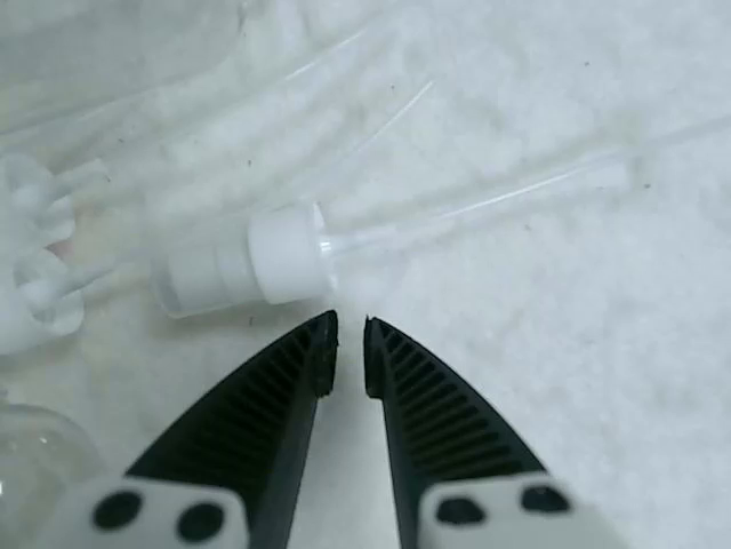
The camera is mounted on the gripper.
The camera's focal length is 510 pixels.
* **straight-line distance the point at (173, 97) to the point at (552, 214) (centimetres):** 13.2
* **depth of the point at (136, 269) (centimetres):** 17.0
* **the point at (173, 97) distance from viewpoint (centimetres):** 17.0
